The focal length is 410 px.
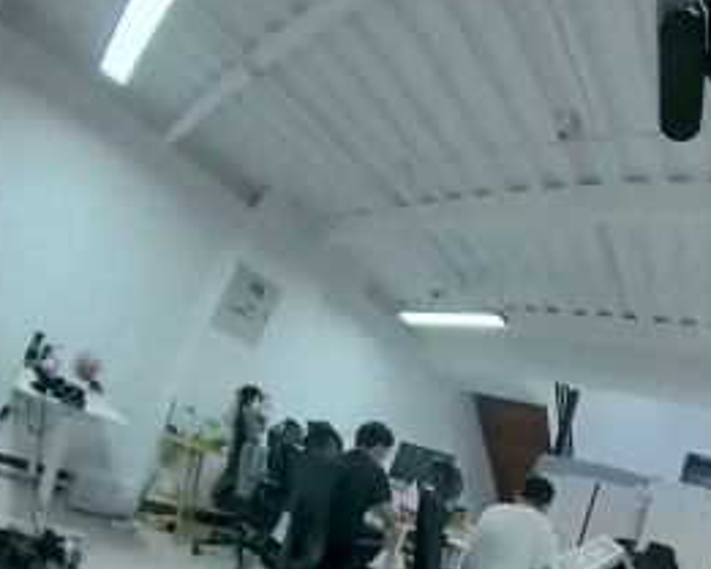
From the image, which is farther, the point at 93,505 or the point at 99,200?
the point at 99,200

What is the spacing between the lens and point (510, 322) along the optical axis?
399.7 centimetres

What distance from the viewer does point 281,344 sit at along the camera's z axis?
3.88 m

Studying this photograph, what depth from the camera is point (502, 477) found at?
5199 mm

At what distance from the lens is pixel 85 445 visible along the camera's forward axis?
9.276 feet

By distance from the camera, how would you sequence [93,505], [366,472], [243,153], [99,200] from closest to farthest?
[366,472]
[93,505]
[99,200]
[243,153]

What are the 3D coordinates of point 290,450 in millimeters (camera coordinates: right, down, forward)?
(-380, 873, 2123)

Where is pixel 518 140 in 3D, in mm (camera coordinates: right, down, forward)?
(881, -859, 2273)

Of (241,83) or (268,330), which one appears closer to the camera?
(241,83)

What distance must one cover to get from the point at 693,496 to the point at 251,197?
5281 millimetres

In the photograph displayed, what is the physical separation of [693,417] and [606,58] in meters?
6.04

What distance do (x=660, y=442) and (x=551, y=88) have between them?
564.6 cm

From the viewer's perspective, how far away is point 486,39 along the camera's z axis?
1.86 meters

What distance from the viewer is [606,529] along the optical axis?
3323 mm

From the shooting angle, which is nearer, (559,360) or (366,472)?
(366,472)

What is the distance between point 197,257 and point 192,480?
5.877 feet

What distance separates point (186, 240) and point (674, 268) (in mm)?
3721

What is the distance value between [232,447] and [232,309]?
1.27 meters

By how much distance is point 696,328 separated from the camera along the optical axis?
2698mm

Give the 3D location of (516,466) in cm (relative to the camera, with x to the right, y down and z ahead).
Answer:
(223.9, 252.2, 508.4)

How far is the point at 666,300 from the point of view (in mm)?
2685

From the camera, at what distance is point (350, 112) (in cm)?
271.8

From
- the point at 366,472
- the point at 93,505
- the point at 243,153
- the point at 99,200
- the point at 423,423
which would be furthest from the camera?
the point at 423,423
